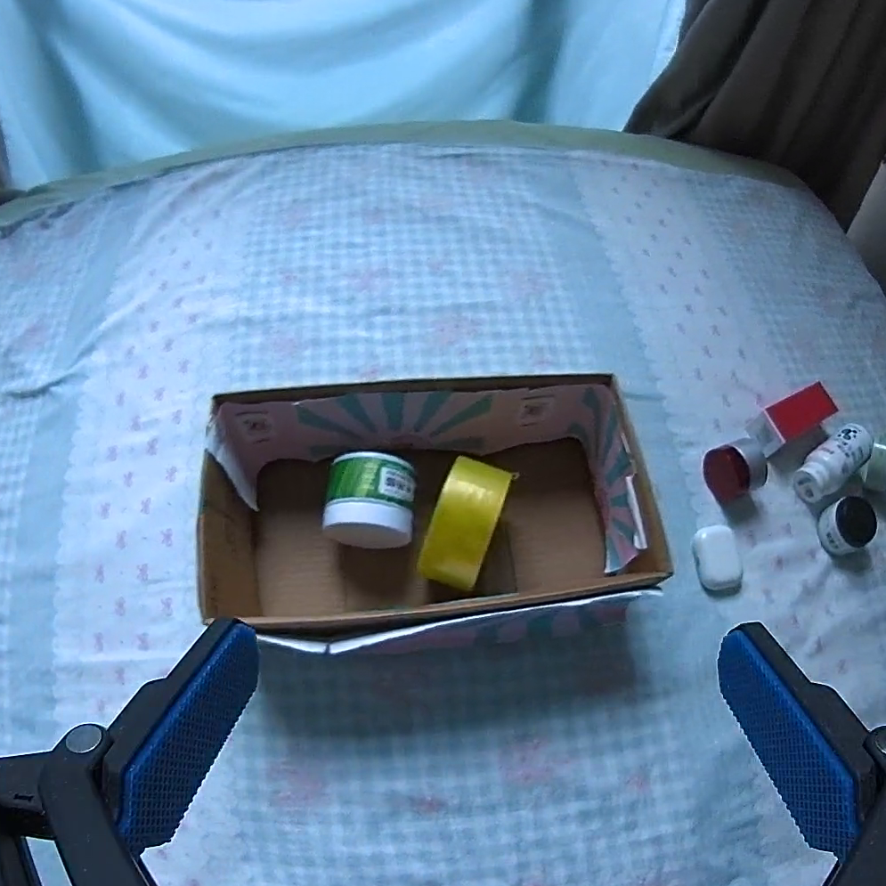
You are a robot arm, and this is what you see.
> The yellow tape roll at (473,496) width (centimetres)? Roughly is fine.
4 cm.
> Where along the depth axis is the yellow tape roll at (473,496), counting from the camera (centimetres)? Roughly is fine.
36 cm.
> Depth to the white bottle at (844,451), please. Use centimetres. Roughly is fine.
48 cm.
